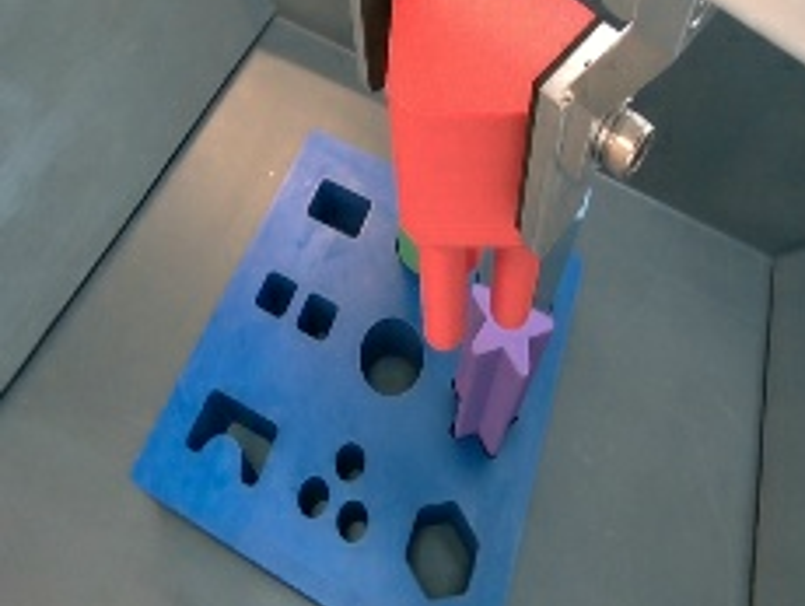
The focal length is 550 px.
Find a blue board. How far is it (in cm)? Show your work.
Pixel: (306, 429)
Endpoints: (215, 318), (531, 484)
Apparent size = √((531 - 215)² + (484 - 318)²) = 357 px
Real size ≈ 22.4 cm
Distance from the camera = focal length · real size / apparent size = 550 · 22.4 / 357 = 34.5 cm
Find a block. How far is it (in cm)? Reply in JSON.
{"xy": [474, 26], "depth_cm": 12.9}
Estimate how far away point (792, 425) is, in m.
0.392
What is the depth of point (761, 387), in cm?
42.8
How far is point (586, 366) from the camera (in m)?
0.426
